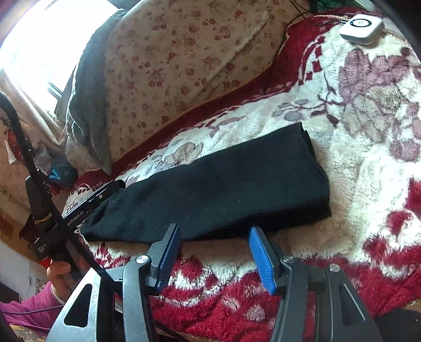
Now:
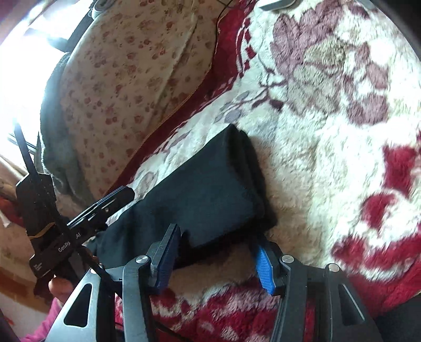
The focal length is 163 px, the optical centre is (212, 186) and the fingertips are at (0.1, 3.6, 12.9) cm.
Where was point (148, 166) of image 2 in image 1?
[188, 137]
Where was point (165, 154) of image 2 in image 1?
[212, 130]
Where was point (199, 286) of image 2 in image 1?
[235, 260]
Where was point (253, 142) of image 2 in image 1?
[312, 144]
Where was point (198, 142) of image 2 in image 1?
[254, 129]
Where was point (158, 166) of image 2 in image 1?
[202, 139]
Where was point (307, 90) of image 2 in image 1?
[362, 118]
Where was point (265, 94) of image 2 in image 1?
[323, 108]
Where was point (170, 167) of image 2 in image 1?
[220, 143]
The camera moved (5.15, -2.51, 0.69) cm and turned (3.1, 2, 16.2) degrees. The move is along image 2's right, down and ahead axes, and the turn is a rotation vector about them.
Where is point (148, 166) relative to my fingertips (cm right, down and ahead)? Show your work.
In image 1: (188, 137)
Lens distortion: too large to triangulate
Depth ≈ 33.8 cm
Right of the camera ≈ -14.2 cm
Down from the camera ≈ -4.4 cm
From the fingertips = (right, down, depth) − fingertips = (-14.2, -4.4, 33.8) − (0.1, 3.6, 12.9) = (-14.3, -8.0, 20.9) cm
Between the fingers? no
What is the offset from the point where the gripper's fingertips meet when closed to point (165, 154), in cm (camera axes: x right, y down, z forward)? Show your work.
In image 1: (212, 130)
Lens distortion: small
Without the rotation = (212, 130) rotated by (-3.1, -2, -16.2) degrees = (192, 142)
Shift in x = 192 − 165 = 27 px
Pixels from centre = 192 − 212 = -20 px
Depth = (focal length × move right − pixels from centre × move ahead) ÷ shift = (163 × 5.15 − (-20) × 0.69) ÷ 27 = (839.45 − (-13.8)) ÷ 27 = 853.25 ÷ 27 = 31.6 cm
Right of the camera ≈ -9.5 cm
Down from the camera ≈ -6.5 cm
From the fingertips = (right, down, depth) − fingertips = (-9.5, -6.5, 31.6) − (0.1, 3.6, 12.9) = (-9.6, -10.1, 18.7) cm
Between the fingers? no
